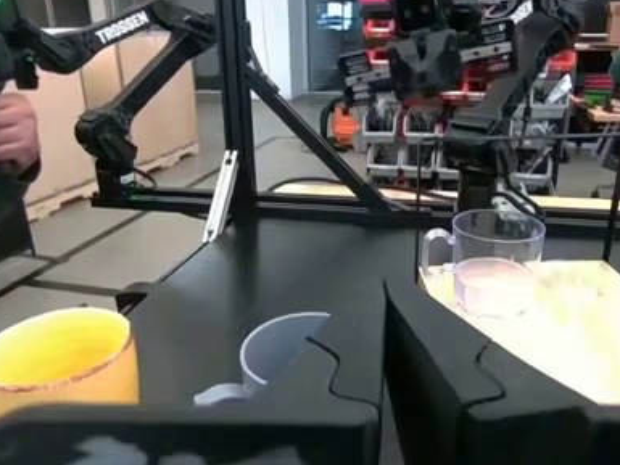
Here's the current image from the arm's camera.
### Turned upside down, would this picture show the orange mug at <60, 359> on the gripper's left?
no

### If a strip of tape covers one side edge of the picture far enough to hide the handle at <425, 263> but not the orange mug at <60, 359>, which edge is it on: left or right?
right

